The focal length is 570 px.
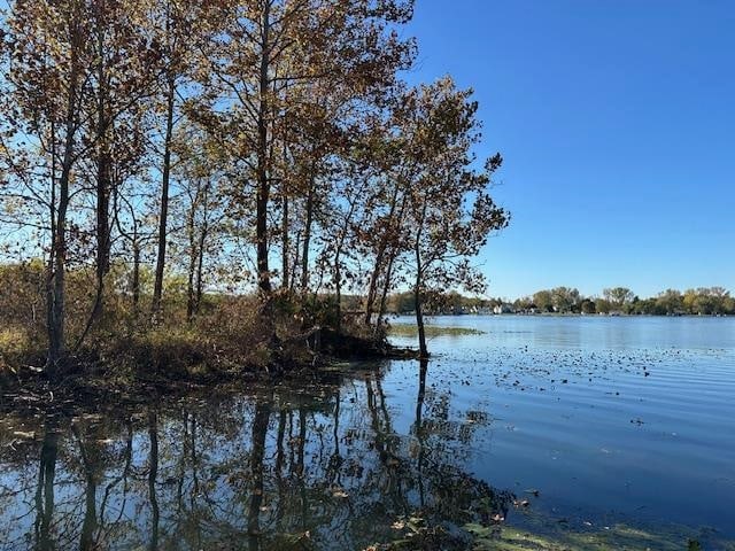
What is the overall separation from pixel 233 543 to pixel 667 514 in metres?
5.14

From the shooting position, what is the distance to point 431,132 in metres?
25.1

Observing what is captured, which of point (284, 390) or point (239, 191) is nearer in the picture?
point (284, 390)

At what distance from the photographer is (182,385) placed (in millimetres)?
13867

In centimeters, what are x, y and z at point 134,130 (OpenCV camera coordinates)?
(-520, -325, 1276)

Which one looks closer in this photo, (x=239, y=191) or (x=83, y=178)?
(x=83, y=178)

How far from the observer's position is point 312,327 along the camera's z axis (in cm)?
2134

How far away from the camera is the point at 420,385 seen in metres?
17.5

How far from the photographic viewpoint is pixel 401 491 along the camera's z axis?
23.8 ft

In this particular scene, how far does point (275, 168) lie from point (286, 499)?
1359cm

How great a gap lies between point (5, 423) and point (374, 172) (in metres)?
16.9

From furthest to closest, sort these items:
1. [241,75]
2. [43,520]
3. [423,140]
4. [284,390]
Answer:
[423,140], [241,75], [284,390], [43,520]

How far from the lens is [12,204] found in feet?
41.5

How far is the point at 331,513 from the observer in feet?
20.9

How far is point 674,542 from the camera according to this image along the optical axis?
6.06 meters

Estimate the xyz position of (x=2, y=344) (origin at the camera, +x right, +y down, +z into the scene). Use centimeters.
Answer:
(-806, 154, 1261)

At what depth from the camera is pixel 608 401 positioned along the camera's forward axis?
606 inches

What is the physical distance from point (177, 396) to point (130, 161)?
541cm

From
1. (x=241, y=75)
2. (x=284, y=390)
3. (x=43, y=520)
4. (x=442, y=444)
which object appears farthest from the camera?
(x=241, y=75)

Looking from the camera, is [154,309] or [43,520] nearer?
[43,520]

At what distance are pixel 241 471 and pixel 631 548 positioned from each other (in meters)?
4.80

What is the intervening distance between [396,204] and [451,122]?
15.5ft

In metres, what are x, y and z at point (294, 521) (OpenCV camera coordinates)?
(-0.78, 2.62, 6.07)
